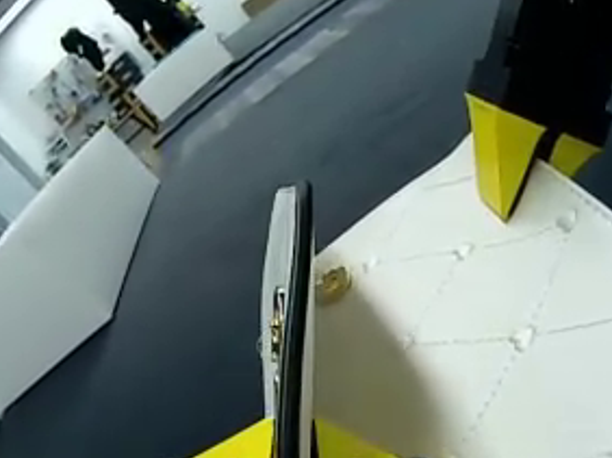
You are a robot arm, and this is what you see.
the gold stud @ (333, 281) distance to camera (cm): 19
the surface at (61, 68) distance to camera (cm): 477
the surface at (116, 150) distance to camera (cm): 72
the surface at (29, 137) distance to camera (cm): 491
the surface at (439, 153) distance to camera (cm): 31
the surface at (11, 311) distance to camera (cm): 44
